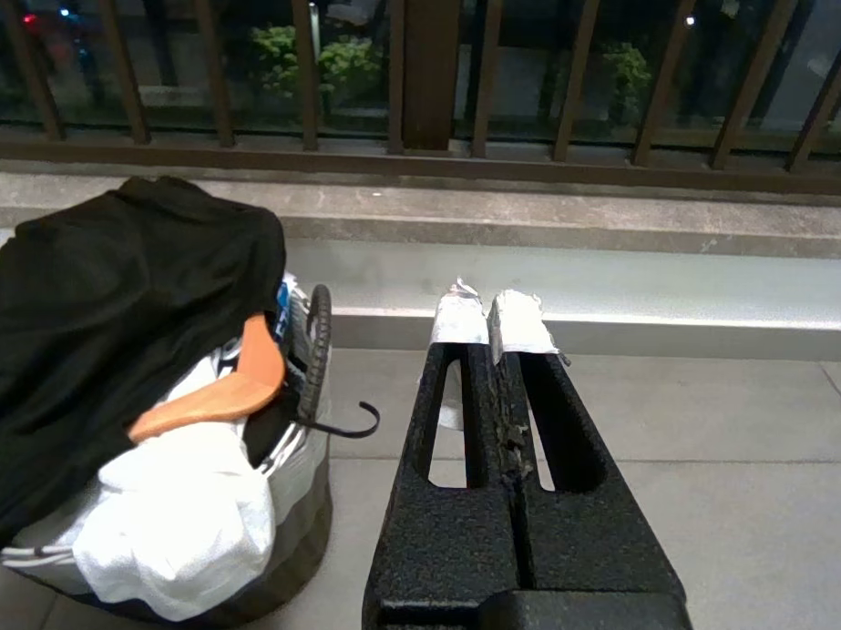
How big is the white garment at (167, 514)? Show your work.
Physical size ≈ 12.5 cm
Endpoints: (138, 446), (209, 608)
Apparent size = √((209 − 138)² + (608 − 446)²) = 177 px
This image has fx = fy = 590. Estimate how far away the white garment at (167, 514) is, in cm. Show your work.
Distance = focal length × physical size / apparent size = 590 × 12.5 / 177 = 41.7 cm
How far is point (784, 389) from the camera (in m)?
0.969
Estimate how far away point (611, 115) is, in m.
0.875
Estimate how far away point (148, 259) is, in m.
0.534
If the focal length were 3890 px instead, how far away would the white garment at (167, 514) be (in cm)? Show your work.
Distance = focal length × physical size / apparent size = 3890 × 12.5 / 177 = 274.7 cm
